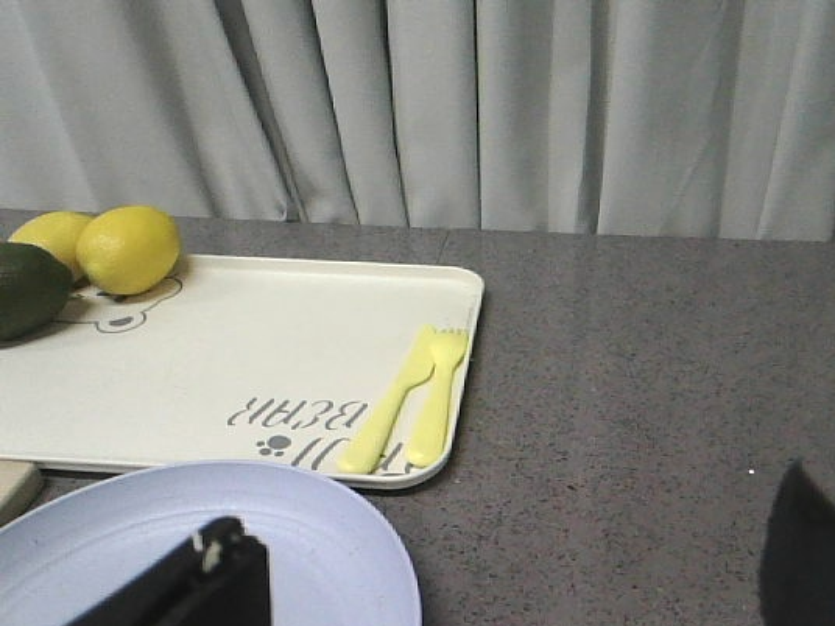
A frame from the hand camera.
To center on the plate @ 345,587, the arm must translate left.
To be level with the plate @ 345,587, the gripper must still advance 21 cm.
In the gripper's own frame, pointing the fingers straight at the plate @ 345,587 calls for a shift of 8 cm left and 16 cm down.
